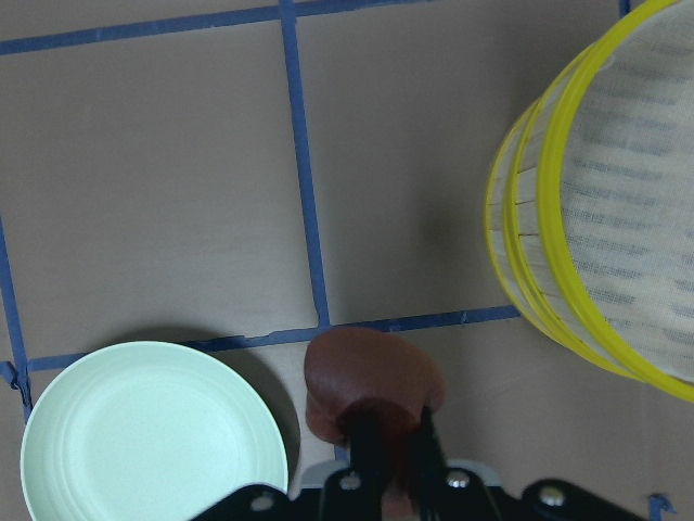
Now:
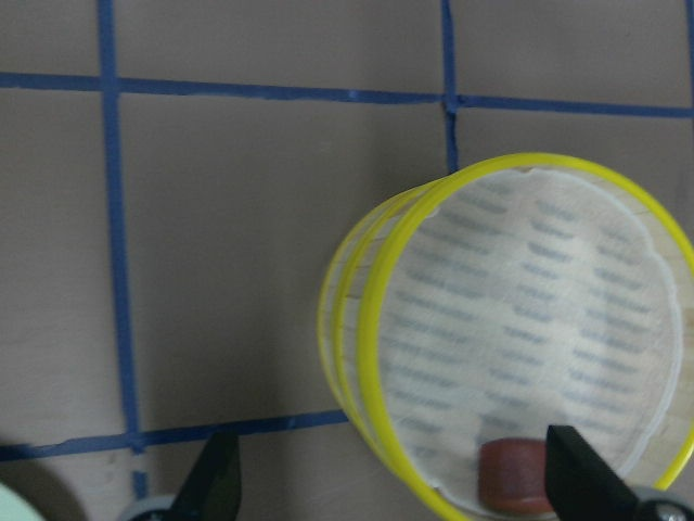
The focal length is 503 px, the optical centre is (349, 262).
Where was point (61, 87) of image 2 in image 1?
[243, 21]
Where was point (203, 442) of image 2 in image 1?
[386, 334]
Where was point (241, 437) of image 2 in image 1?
[419, 331]
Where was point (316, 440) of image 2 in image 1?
[488, 334]
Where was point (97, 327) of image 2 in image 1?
[289, 234]
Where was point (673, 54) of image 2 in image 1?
out of view
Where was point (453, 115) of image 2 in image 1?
out of view
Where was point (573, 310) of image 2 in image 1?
out of view
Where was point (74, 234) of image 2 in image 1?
[264, 153]
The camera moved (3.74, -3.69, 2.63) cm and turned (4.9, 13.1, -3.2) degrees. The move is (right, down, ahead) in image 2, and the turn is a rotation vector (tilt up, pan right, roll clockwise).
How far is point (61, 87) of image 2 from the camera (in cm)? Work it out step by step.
In image 1: (243, 21)
Lens distortion: small
With the camera's turn undone = (243, 21) rotated by (-4.9, -13.1, 3.2) degrees = (135, 48)
Parallax in x = 135 − 61 = 74 px
Pixels from centre = 135 − 349 = -214 px
Depth = (focal length × move right − pixels from centre × move ahead) / parallax = (503 × 3.74 − (-214) × 2.63) / 74 = (1881.22 − (-562.82)) / 74 = 2444.04 / 74 = 33.0 cm
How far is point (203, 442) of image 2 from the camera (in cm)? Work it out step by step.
In image 1: (386, 334)
Lens distortion: small
With the camera's turn undone = (386, 334) rotated by (-4.9, -13.1, 3.2) degrees = (264, 378)
Parallax in y = 378 − 442 = -64 px
Pixels from centre = 378 − 262 = 116 px
Depth = (focal length × move down − pixels from centre × move ahead) / parallax = (503 × (-3.69) − 116 × 2.63) / (-64) = (-1856.07 − 305.08) / (-64) = -2161.15 / (-64) = 33.8 cm
